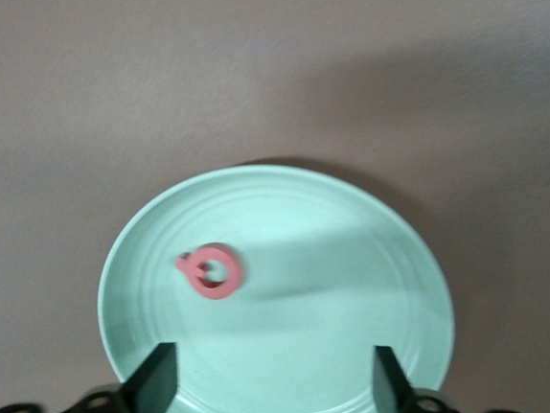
Check the distance from my fingertips to the pink lowercase letter at pixel column 211, row 271. Answer in cm. Round it. Don't use digits. Answer: Eight centimetres.
